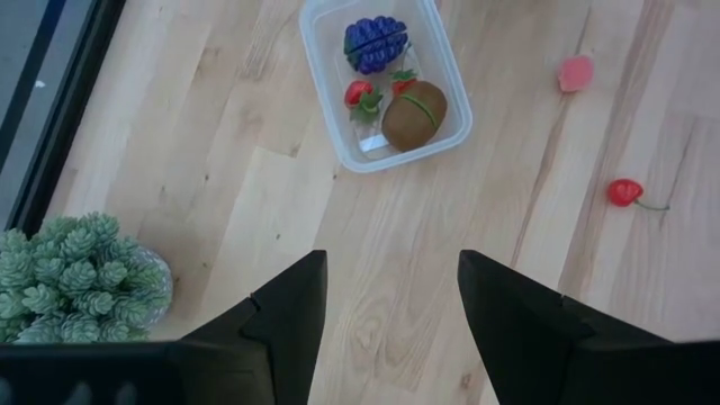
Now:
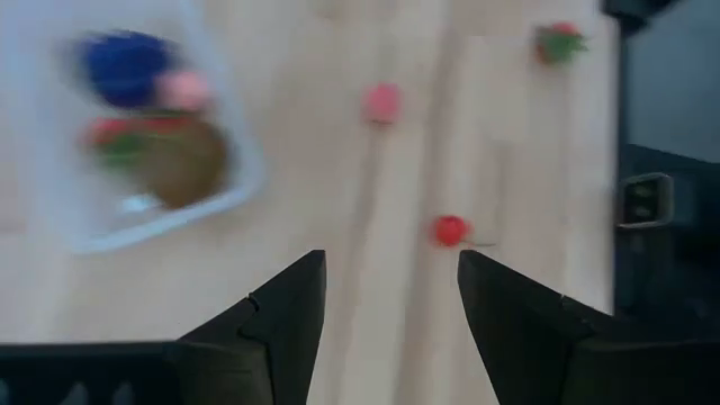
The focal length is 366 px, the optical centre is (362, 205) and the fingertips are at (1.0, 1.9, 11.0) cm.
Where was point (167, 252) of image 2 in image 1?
[392, 182]
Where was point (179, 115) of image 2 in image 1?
[408, 79]
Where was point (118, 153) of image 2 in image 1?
[368, 107]
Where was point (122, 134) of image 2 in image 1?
[369, 93]
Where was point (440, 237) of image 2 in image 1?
[614, 198]
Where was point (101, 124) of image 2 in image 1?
[358, 86]
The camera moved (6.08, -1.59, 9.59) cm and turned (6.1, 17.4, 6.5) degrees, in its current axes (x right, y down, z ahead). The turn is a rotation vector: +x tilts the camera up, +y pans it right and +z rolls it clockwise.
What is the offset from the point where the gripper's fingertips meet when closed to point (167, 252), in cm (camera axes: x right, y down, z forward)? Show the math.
Match in image 1: (392, 182)
Lens distortion: small
With the camera's turn undone = (392, 182) rotated by (-6.1, -17.4, -6.5) degrees = (279, 224)
Shift in x = 279 − 167 = 112 px
Pixels from centre = 279 − 362 = -83 px
Depth = (focal length × move right − pixels from centre × move ahead) / shift = (366 × 6.08 − (-83) × 9.59) / 112 = (2225.28 − (-795.97)) / 112 = 3021.25 / 112 = 27.0 cm
Right of the camera ≈ -14.6 cm
Down from the camera ≈ 3.5 cm
From the fingertips = (right, down, depth) − fingertips = (-14.6, 3.5, 27.0) − (1.0, 1.9, 11.0) = (-15.6, 1.6, 16.0) cm
Between the fingers? no
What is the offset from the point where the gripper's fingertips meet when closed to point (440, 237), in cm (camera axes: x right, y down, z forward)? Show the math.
Match in image 1: (614, 198)
Lens distortion: small, but the point shifts too little to triangulate reliably
Depth ≈ 29.3 cm
Right of the camera = (x − centre x) × depth / focal length = (440 − 362) × 29.3 / 366 = 6.2 cm
Down from the camera = (y − centre y) × depth / focal length = (237 − 205) × 29.3 / 366 = 2.6 cm
From the fingertips = (right, down, depth) − fingertips = (6.2, 2.6, 29.3) − (1.0, 1.9, 11.0) = (5.2, 0.7, 18.3) cm
Between the fingers? no
